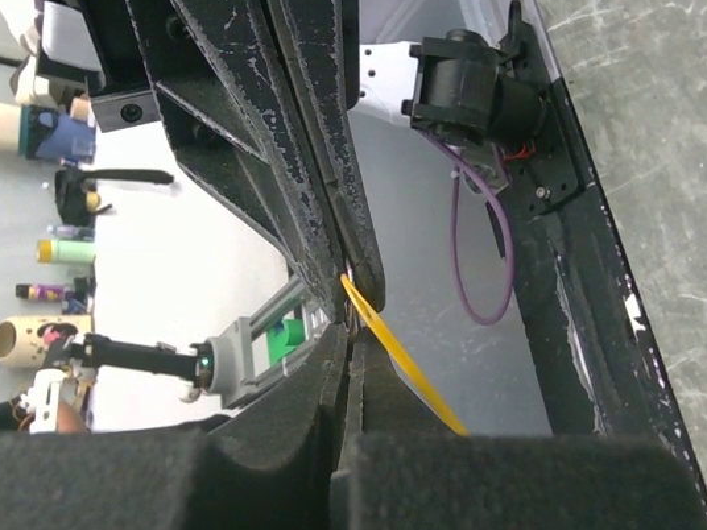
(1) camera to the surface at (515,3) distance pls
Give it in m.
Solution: 0.57 m
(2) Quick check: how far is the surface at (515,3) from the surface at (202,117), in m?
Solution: 0.53 m
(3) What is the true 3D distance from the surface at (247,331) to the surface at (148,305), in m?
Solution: 1.51 m
